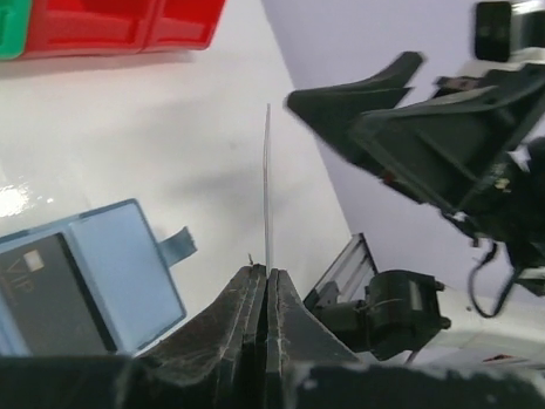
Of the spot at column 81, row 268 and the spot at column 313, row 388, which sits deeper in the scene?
The spot at column 81, row 268.
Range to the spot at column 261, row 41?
0.711 m.
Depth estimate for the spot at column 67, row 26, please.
0.301 m.
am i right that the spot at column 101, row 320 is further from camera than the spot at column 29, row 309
Yes.
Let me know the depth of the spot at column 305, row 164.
0.709 m.
